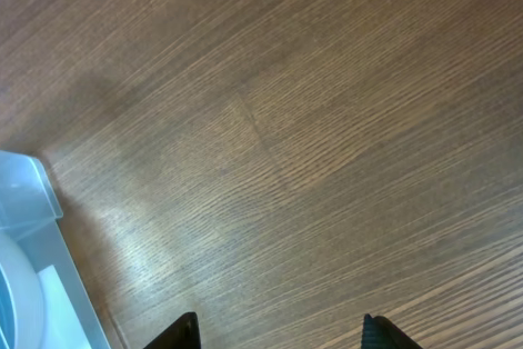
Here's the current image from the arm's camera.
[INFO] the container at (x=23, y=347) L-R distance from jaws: 9 in left
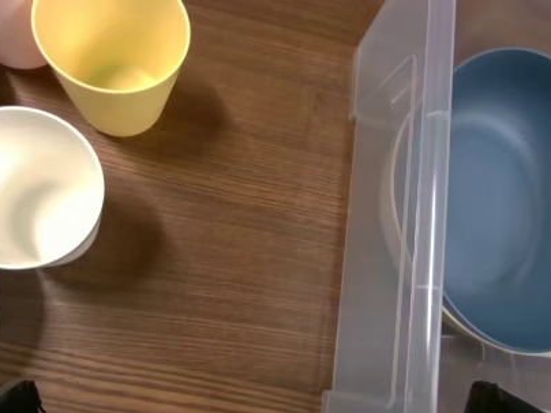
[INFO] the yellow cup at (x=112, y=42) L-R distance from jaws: 4 in left
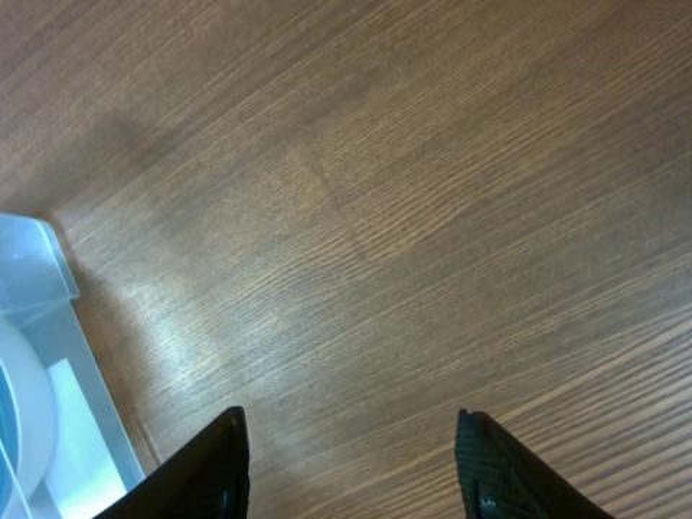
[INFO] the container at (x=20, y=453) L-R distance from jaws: 9 in left
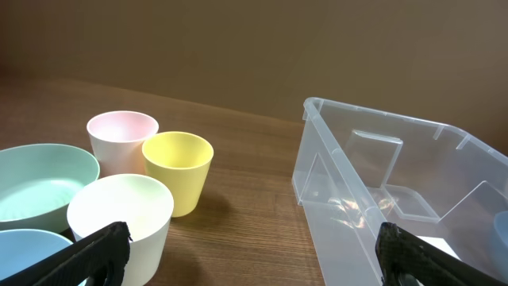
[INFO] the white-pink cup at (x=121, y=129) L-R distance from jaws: 7 in left
